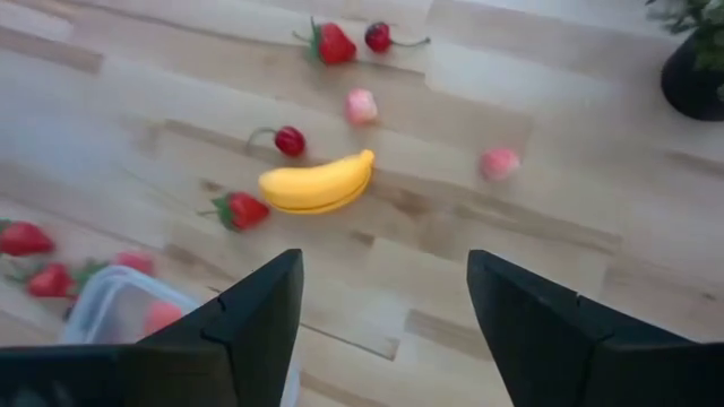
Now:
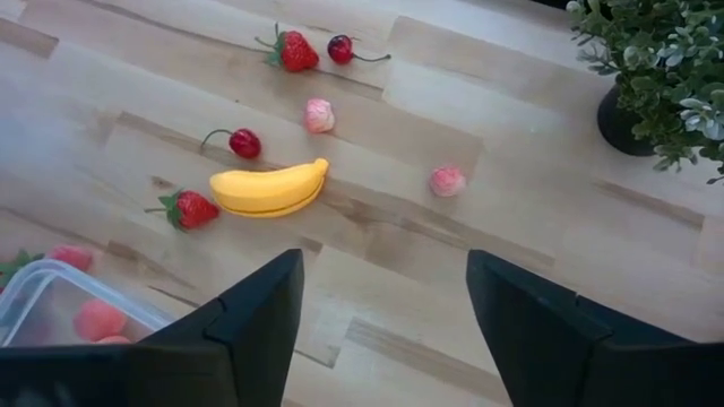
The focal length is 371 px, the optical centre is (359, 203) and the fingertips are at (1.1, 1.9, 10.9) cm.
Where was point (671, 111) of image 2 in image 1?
out of view
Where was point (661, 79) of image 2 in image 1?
out of view
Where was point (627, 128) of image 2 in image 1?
[709, 90]
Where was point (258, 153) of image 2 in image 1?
[303, 149]
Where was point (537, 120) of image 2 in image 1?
[593, 92]
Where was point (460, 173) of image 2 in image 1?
[511, 154]
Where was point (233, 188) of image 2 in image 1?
[281, 186]
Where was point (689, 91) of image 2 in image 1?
out of view
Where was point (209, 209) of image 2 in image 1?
[260, 209]
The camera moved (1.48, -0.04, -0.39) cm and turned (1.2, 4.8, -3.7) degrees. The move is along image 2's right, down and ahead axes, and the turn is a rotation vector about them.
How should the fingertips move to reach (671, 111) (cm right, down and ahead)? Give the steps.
Match in image 1: out of view, so can't triangulate
Depth ≈ 18.3 cm
Right of the camera ≈ 15.6 cm
Down from the camera ≈ -4.6 cm
Offset = (right, down, depth) − fingertips = (15.6, -4.6, 18.3) − (1.1, 1.9, 10.9) = (14.5, -6.5, 7.4) cm
Is that point where the fingertips would close? no
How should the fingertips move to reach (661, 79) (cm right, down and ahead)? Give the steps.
Match in image 1: out of view, so can't triangulate
Depth ≈ 18.0 cm
Right of the camera ≈ 14.8 cm
Down from the camera ≈ -6.1 cm
Offset = (right, down, depth) − fingertips = (14.8, -6.1, 18.0) − (1.1, 1.9, 10.9) = (13.7, -8.0, 7.1) cm
Is that point where the fingertips would close? no
